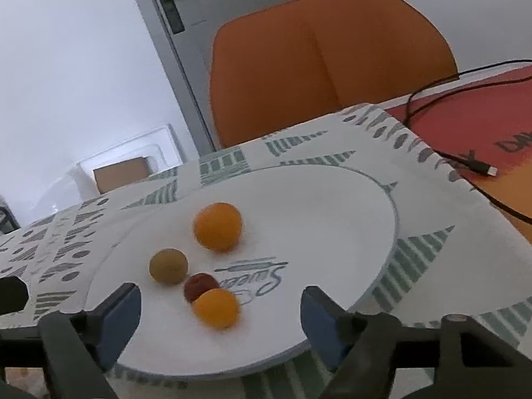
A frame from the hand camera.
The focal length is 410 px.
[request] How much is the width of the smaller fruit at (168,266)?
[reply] 28 mm
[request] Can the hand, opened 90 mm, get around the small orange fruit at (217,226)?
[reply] Yes
